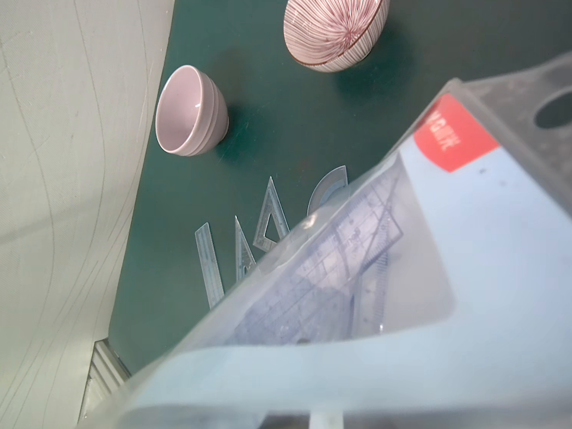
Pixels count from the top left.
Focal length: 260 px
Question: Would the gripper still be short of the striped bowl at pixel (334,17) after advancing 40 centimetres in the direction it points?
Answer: no

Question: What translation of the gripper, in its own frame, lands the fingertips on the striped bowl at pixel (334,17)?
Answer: right by 10 millimetres, up by 135 millimetres, forward by 278 millimetres

